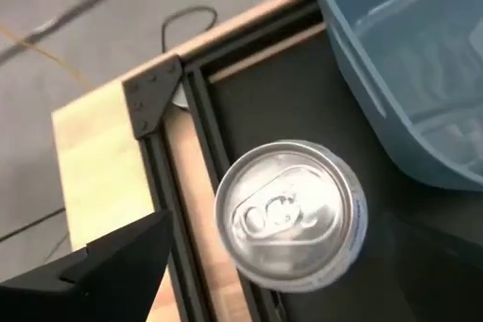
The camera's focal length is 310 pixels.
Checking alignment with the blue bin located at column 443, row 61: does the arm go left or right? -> right
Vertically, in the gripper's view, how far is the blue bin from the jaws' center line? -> 2.2 in up
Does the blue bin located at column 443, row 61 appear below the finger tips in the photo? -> no
